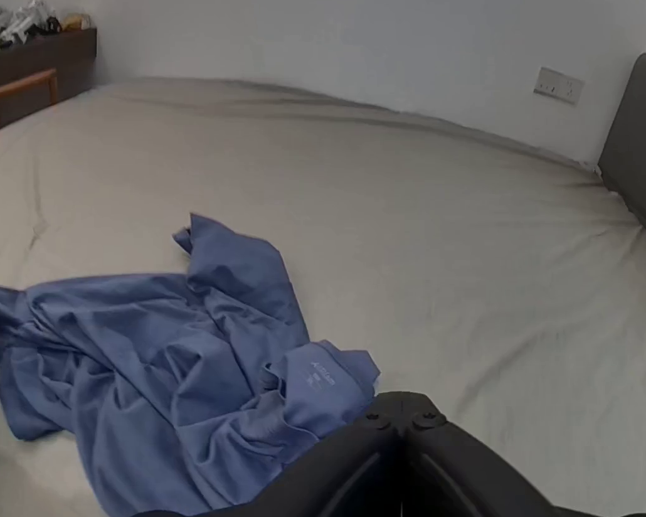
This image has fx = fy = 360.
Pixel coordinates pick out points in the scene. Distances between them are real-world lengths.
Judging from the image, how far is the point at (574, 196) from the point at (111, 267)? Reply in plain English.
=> Going straight from the point at (574, 196) to the point at (111, 267) covers 1031mm.
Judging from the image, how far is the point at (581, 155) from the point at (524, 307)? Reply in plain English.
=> Going straight from the point at (581, 155) to the point at (524, 307) covers 1043mm.
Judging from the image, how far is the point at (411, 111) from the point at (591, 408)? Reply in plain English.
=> Going straight from the point at (411, 111) to the point at (591, 408) covers 1127mm.
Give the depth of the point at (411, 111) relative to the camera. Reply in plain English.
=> In camera coordinates, the point at (411, 111) has a depth of 1174mm.
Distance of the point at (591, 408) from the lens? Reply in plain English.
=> The distance from the camera to the point at (591, 408) comes out to 296mm.
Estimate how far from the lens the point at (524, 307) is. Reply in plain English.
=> The point at (524, 307) lies at roughly 428mm from the camera.
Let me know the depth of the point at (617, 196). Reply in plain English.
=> In this image, the depth of the point at (617, 196) is roughly 849mm.
